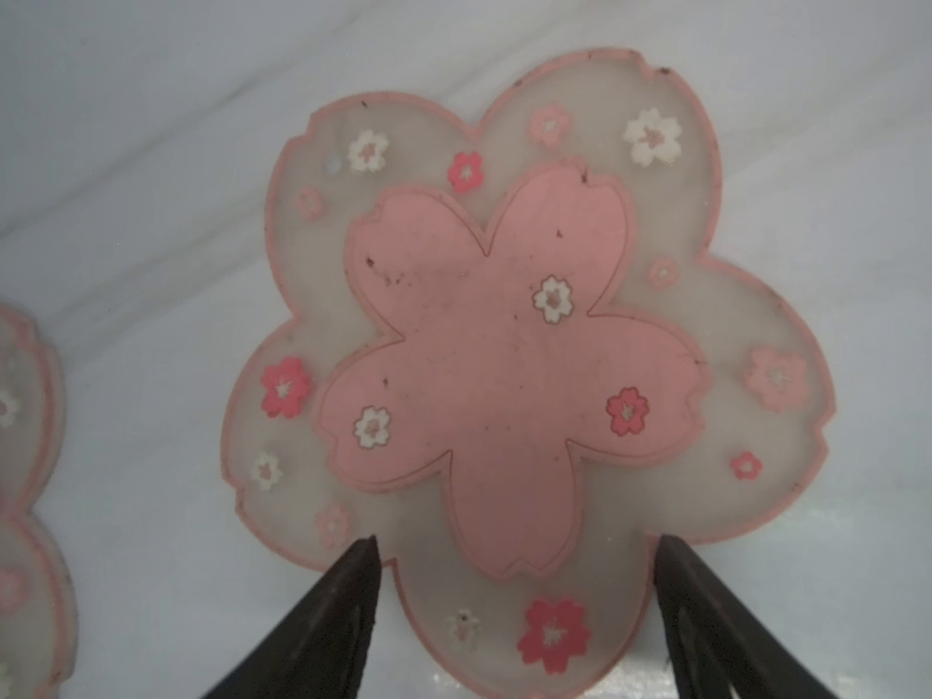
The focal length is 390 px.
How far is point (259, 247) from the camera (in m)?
0.110
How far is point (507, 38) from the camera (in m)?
0.105
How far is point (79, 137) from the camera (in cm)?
11.7
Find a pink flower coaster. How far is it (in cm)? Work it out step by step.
Position in the image: (527, 362)
Endpoints: (283, 555), (718, 155)
Size in pixels = sqrt((718 - 283)^2 + (555 - 155)^2) = 591 px
Actual size: about 15.1 cm
Depth = focal length * actual size / size in pixels = 390 * 15.1 / 591 = 10.0 cm
